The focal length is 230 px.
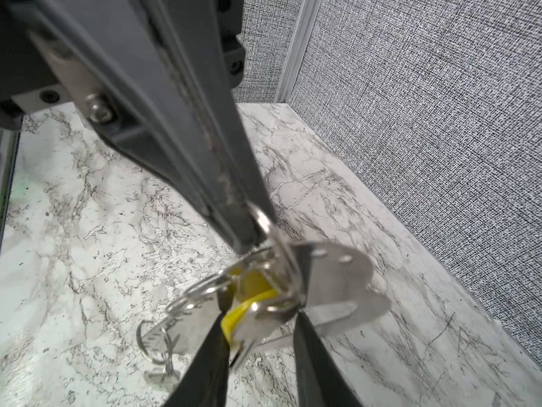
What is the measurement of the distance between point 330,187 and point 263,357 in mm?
389

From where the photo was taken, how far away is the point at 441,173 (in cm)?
51.8

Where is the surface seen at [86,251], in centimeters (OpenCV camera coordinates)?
(-26.2, 6.4, 31.6)

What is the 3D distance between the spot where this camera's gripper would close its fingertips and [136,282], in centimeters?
28.7

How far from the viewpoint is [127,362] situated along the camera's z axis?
25.8cm

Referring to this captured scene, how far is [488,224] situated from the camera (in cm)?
47.0

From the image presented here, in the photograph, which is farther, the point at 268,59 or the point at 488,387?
the point at 268,59

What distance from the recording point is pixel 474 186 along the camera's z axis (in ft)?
1.564

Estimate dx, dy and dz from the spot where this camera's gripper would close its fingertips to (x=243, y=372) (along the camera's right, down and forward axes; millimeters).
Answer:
(-30, 145, 188)

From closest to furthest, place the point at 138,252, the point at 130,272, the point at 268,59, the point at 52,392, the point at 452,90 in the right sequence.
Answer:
the point at 52,392, the point at 130,272, the point at 138,252, the point at 452,90, the point at 268,59

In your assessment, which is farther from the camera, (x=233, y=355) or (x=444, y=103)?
(x=444, y=103)

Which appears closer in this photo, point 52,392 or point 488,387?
point 52,392

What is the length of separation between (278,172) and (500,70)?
0.444m

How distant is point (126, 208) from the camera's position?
1.235ft

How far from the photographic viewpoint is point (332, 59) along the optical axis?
680mm

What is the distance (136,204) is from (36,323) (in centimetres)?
18.5

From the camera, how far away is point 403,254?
0.496m

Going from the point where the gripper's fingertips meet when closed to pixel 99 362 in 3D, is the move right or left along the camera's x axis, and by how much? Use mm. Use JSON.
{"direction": "left", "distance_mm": 186}

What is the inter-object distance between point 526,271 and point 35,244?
2.648ft

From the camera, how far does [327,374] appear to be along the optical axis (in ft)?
0.211

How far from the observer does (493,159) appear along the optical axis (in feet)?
1.462

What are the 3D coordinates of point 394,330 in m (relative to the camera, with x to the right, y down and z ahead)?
(0.197, 0.190, 0.379)

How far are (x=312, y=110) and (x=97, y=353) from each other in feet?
2.548

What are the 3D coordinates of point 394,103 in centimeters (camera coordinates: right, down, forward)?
(30.6, -23.5, 56.9)

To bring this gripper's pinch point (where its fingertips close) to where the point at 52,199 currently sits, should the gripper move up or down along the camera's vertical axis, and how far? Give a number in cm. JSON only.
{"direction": "up", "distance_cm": 5.3}

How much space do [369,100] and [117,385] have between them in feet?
2.369

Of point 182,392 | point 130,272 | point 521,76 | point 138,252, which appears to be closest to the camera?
point 182,392
